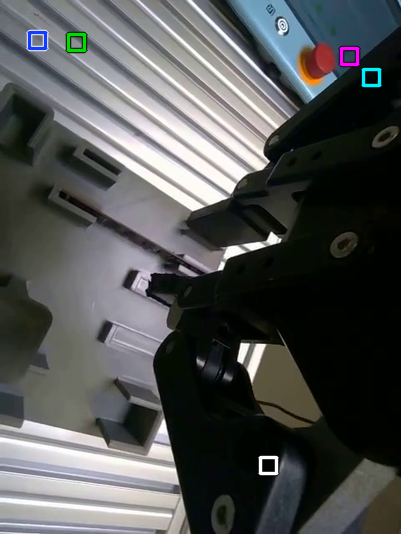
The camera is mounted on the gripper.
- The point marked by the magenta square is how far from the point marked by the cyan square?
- 14.8 in.
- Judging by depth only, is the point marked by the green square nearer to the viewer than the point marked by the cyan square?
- No.
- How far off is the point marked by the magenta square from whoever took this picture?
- 14.6 in.
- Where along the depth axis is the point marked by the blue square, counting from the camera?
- 9.6 in.
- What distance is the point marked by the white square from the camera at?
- 2.4 in.
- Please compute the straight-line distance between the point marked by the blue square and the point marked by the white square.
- 12.1 in.
